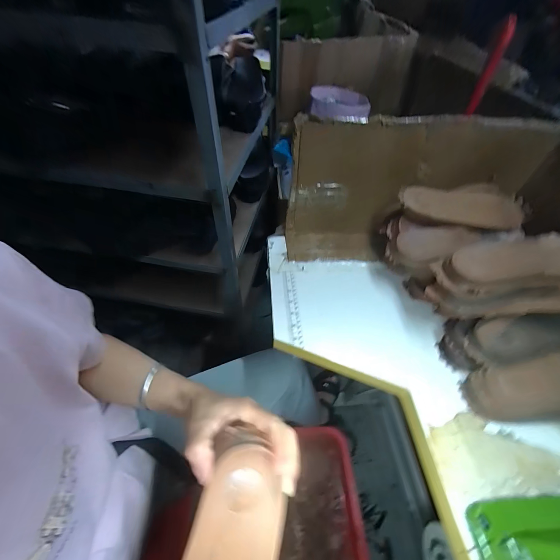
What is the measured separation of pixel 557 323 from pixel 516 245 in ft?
0.448

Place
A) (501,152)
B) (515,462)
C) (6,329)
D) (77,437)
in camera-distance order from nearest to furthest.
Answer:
(6,329) < (77,437) < (515,462) < (501,152)

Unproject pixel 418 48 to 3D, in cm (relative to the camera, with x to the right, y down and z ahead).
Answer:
(62.7, -104.6, 117.8)

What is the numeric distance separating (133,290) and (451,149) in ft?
2.966

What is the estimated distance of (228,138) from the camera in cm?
71.0

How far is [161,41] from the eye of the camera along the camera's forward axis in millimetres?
369

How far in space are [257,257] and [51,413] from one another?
84.1 centimetres

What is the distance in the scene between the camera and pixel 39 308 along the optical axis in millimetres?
210

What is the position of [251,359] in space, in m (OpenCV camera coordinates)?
(-0.068, 0.187, 0.611)

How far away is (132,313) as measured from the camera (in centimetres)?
99.6

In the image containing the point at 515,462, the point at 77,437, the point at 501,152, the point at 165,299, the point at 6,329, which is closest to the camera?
the point at 6,329

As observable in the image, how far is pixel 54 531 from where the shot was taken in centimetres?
21.2

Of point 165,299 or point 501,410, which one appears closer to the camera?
point 501,410

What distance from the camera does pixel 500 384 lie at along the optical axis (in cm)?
38.5

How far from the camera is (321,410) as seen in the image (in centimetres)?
90.4

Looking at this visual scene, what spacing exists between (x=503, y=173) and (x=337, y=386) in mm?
785

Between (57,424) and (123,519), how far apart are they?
0.200m

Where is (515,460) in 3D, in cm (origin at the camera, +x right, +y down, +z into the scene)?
(31.8, 24.5, 35.4)

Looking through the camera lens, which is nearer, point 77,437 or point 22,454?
point 22,454

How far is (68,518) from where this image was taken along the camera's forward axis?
0.225 metres

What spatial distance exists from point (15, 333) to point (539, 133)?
772 millimetres

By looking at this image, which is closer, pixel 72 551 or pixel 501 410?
pixel 72 551

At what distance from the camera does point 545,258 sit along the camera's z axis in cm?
41.3
